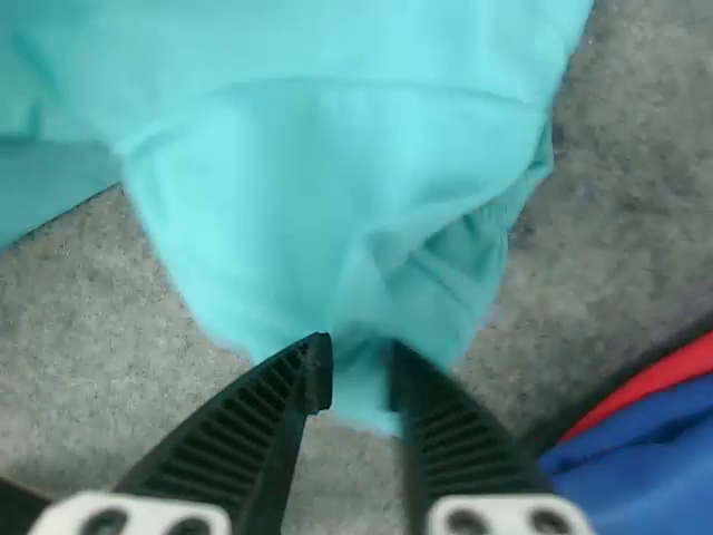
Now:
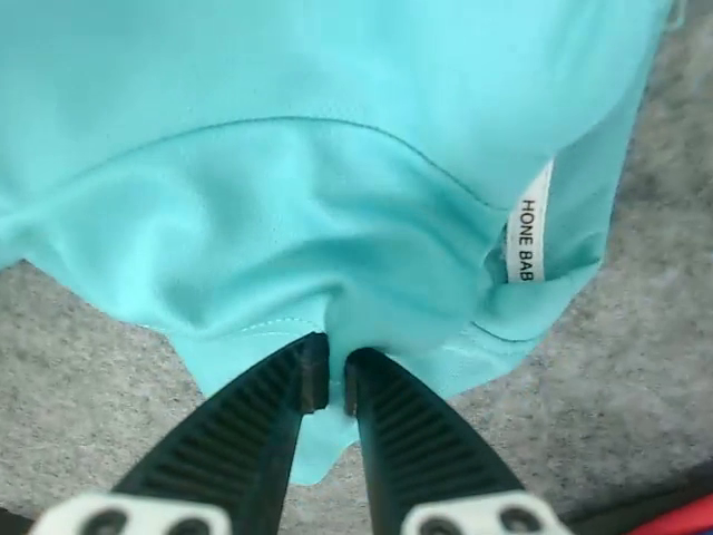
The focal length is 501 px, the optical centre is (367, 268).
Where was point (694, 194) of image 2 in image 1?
[584, 138]
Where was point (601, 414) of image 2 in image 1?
[544, 321]
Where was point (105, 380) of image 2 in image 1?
[159, 302]
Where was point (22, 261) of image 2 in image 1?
[120, 183]
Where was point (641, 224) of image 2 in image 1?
[556, 159]
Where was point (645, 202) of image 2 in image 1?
[557, 143]
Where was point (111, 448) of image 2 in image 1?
[143, 381]
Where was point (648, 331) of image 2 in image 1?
[569, 244]
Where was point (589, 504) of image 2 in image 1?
[543, 420]
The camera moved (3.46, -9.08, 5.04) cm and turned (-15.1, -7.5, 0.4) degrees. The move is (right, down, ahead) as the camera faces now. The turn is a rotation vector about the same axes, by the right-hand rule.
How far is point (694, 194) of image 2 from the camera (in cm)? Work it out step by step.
In image 1: (584, 138)
Lens distortion: small
Without the rotation = (584, 138) rotated by (15.1, 7.5, -0.4) degrees = (698, -36)
Disparity in y = -36 - 194 = -230 px
Pixels from centre = -36 - 268 = -304 px
Depth = (focal length * move down - pixels from centre * move ahead) / disparity = (501 * (-9.08) - (-304) * 5.04) / (-230) = (-4549.08 - (-1532.16)) / (-230) = -3016.92 / (-230) = 13.1 cm
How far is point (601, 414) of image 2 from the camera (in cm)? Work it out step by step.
In image 1: (544, 321)
Lens distortion: small
Without the rotation = (544, 321) rotated by (15.1, 7.5, -0.4) degrees = (624, 186)
Disparity in y = 186 - 414 = -228 px
Pixels from centre = 186 - 268 = -82 px
Depth = (focal length * move down - pixels from centre * move ahead) / disparity = (501 * (-9.08) - (-82) * 5.04) / (-228) = (-4549.08 - (-413.28)) / (-228) = -4135.8 / (-228) = 18.1 cm
